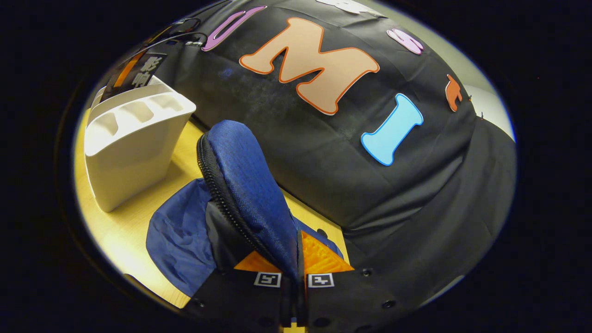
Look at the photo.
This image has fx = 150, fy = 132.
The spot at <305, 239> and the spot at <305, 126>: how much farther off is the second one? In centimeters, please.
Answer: About 29.5 centimetres.
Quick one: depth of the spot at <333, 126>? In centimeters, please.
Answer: Its depth is about 40.9 centimetres.
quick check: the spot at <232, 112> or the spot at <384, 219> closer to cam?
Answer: I'd say the spot at <232, 112>.
